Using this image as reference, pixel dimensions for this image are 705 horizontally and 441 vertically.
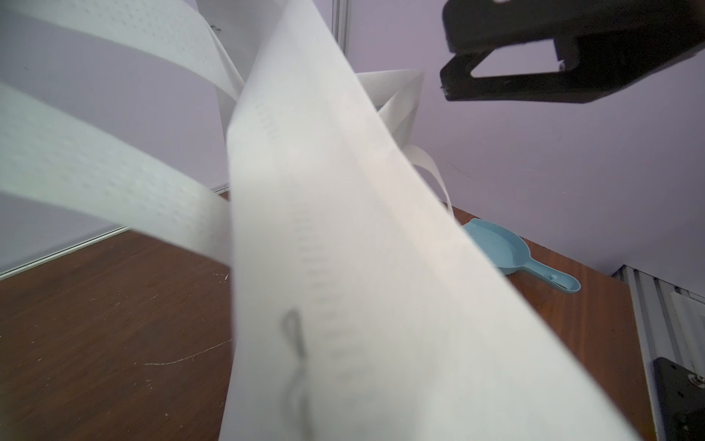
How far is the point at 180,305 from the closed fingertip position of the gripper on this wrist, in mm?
313

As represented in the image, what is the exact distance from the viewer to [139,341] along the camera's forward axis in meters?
0.278

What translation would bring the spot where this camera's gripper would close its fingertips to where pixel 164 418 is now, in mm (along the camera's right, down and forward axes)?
(-177, 107, 135)

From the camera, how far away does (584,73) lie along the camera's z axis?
0.396ft

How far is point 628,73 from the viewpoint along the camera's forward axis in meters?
0.114

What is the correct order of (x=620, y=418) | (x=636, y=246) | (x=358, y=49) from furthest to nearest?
(x=358, y=49), (x=636, y=246), (x=620, y=418)

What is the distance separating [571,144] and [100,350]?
72.5 cm

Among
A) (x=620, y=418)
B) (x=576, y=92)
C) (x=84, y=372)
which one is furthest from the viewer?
(x=620, y=418)

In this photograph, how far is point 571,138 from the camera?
16.66 inches

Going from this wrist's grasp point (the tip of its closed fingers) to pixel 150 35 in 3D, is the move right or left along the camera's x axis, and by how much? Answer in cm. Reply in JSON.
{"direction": "left", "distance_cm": 5.9}

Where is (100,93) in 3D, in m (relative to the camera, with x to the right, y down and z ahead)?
(-0.348, -0.187, 0.341)

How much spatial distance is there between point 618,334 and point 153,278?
67.0 centimetres

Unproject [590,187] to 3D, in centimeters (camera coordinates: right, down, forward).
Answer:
(42.3, -8.5, 43.6)

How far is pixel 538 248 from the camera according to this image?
0.489m

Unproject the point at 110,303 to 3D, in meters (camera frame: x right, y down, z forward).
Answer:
(-0.303, 0.076, 0.308)

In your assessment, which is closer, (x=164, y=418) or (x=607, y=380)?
(x=164, y=418)

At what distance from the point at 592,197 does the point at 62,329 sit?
79.6 cm

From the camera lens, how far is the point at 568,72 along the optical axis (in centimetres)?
12.4

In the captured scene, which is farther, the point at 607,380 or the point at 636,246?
the point at 636,246

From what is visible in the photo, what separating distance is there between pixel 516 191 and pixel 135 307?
0.665 metres

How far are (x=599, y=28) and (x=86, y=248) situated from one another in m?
0.564

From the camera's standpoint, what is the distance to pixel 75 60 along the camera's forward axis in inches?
12.28

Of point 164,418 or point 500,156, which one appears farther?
point 500,156

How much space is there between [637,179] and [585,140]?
94mm

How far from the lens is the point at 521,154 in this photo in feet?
1.563

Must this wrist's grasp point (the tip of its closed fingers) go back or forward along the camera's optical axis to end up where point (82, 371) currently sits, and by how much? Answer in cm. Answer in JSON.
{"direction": "forward", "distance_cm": 15.7}

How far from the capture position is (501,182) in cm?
51.8
